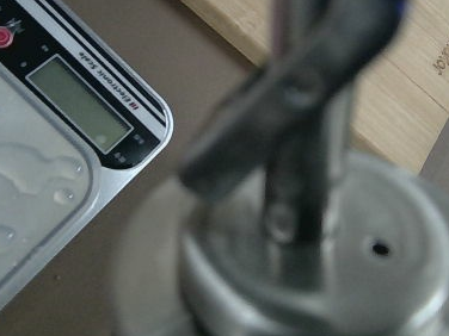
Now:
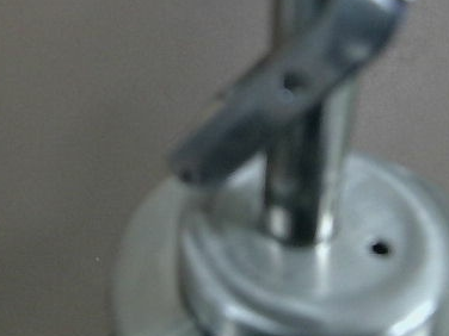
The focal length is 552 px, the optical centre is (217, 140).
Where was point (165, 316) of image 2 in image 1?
moved
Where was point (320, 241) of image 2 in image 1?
moved
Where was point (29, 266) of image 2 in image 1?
out of view
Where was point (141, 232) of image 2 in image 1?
moved
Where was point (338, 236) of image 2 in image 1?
moved
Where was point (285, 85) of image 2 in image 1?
moved
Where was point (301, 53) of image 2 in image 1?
moved
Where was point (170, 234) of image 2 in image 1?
moved
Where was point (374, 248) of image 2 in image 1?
moved
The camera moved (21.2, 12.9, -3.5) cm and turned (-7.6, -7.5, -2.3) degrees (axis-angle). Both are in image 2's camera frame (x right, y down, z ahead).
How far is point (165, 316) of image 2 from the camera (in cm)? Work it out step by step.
Same point in image 1: it moved, so can't triangulate
Depth by eye ≈ 13.9 cm
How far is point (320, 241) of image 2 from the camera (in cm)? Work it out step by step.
Same point in image 1: it moved, so can't triangulate
Depth by eye ≈ 14.0 cm
